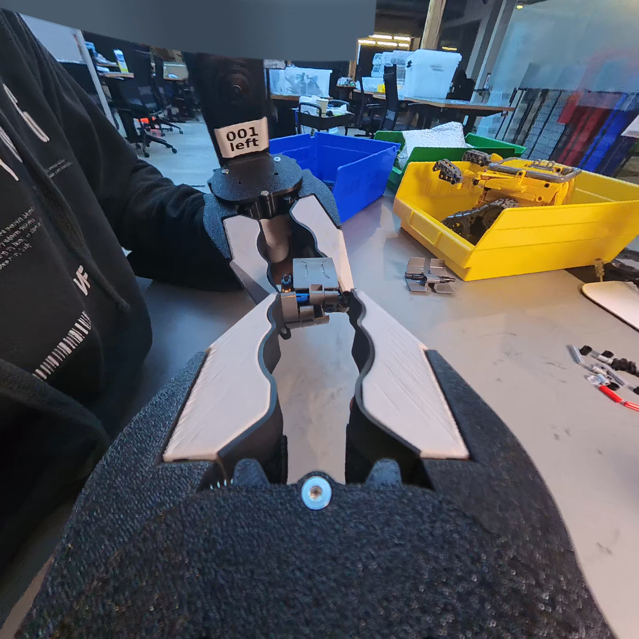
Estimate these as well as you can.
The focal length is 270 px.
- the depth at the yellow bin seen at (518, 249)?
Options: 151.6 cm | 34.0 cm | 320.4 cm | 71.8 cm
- 34.0 cm
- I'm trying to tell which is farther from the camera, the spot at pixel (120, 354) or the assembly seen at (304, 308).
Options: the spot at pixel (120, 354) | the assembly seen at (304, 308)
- the spot at pixel (120, 354)
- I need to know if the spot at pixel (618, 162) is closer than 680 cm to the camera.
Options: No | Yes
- Yes
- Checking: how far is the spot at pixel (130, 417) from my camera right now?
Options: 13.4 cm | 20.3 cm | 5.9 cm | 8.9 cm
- 20.3 cm
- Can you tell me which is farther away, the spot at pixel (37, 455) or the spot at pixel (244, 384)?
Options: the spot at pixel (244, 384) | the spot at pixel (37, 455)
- the spot at pixel (37, 455)
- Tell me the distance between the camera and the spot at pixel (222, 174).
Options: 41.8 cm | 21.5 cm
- 21.5 cm
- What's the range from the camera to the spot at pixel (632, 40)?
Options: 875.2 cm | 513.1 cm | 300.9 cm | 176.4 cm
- 300.9 cm
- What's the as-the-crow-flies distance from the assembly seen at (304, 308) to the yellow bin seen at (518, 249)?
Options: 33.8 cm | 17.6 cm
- 33.8 cm
